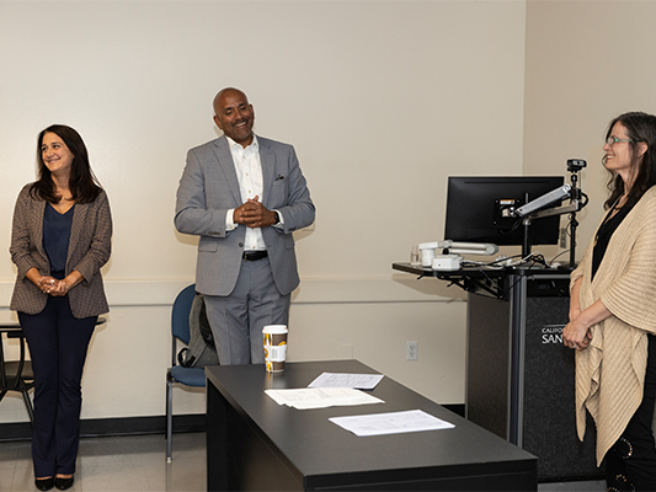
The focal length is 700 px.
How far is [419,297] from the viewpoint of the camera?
456 centimetres

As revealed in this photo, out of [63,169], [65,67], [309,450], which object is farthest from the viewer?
[65,67]

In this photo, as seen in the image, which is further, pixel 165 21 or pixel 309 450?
pixel 165 21

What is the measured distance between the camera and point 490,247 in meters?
3.18

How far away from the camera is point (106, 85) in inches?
163

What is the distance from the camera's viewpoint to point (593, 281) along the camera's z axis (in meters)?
2.76

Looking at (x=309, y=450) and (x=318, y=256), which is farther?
(x=318, y=256)

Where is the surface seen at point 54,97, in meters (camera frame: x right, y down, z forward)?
(-1.58, -0.86, 4.10)

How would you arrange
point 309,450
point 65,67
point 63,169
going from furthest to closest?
point 65,67
point 63,169
point 309,450

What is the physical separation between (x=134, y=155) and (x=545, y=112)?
255cm

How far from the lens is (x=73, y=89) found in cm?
411

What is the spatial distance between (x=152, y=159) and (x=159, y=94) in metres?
0.39

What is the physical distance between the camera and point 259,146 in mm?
3429

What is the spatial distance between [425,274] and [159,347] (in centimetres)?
188

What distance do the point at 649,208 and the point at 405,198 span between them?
6.85 ft

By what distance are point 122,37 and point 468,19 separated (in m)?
2.18

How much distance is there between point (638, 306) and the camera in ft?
8.35

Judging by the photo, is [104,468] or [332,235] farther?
[332,235]

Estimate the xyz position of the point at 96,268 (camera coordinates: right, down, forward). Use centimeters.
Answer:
(-107, 11, 329)

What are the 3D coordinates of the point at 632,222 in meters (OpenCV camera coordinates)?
(1.15, -0.09, 2.62)

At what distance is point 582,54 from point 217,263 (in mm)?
2417

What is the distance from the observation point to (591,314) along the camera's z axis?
267cm

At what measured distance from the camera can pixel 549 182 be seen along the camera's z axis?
3352 millimetres
